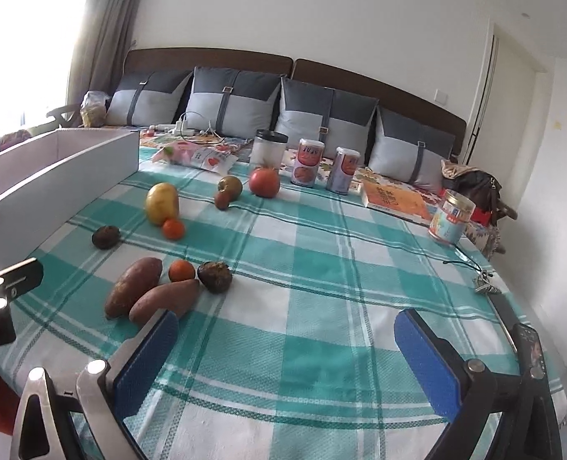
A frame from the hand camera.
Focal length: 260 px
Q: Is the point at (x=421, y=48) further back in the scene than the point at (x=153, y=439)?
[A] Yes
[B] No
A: [A] Yes
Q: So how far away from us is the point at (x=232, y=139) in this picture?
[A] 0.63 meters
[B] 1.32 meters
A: [B] 1.32 meters
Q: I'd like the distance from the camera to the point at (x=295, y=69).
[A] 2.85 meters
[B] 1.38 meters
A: [B] 1.38 meters
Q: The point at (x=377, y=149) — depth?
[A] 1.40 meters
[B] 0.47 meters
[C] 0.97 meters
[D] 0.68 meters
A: [A] 1.40 meters
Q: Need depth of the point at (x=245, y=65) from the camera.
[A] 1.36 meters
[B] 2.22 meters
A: [A] 1.36 meters
